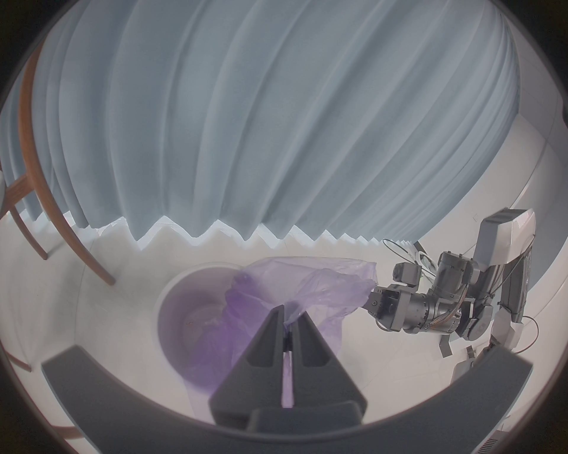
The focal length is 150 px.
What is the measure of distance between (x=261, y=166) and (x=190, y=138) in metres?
0.191

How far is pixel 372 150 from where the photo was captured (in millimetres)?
484

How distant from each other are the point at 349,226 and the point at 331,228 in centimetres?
10.4

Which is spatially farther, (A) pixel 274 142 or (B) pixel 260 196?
(B) pixel 260 196

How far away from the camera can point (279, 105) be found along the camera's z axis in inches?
11.72

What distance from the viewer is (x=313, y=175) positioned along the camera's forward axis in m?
0.477

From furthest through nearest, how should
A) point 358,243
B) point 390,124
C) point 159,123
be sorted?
point 358,243 > point 390,124 > point 159,123

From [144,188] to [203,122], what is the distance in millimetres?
261

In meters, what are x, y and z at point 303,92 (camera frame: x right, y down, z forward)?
(0.042, -0.296, 0.267)

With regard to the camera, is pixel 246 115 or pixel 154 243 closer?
pixel 246 115

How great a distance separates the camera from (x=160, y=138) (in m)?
0.278

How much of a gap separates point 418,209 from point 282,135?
4.123 feet

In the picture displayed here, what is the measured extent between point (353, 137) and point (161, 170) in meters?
0.540

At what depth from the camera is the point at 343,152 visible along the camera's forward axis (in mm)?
407

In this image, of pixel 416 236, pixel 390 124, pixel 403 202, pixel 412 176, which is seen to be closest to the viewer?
pixel 390 124

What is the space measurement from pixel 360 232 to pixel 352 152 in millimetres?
598

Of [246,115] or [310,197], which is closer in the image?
[246,115]

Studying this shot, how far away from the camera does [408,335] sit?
664 millimetres

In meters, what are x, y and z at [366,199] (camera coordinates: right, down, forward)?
(0.420, -0.140, 0.716)

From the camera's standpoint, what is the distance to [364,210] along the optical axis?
745 mm

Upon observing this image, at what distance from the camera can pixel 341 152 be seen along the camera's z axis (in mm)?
407

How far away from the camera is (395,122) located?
399 millimetres

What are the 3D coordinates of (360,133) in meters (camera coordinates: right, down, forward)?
(0.218, -0.268, 0.368)
